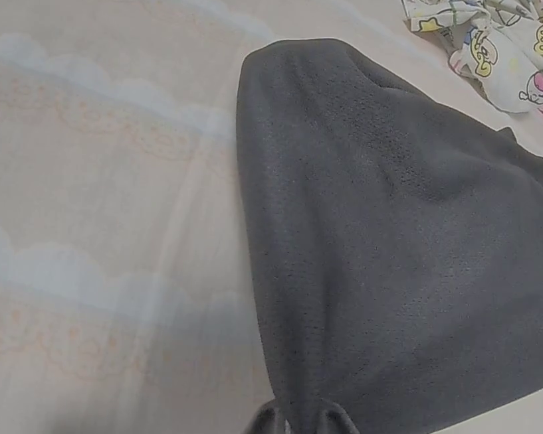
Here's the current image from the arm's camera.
the surface at column 364, row 411 to the surface at column 232, row 140 dist:
4.6in
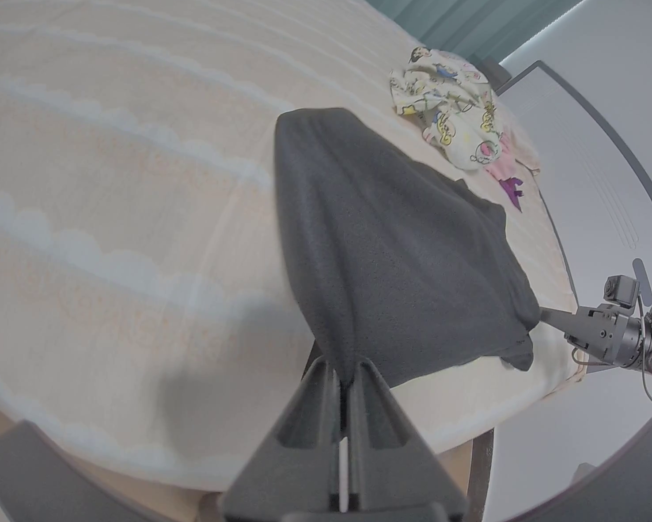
the surface at column 225, row 164 to the surface at column 285, row 158 dist:
1.4in
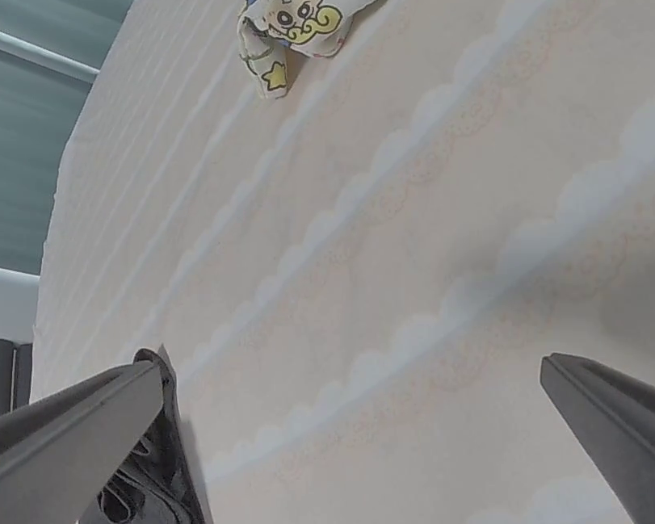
the surface at column 392, row 73 to the surface at column 333, row 77 dist:
1.9in
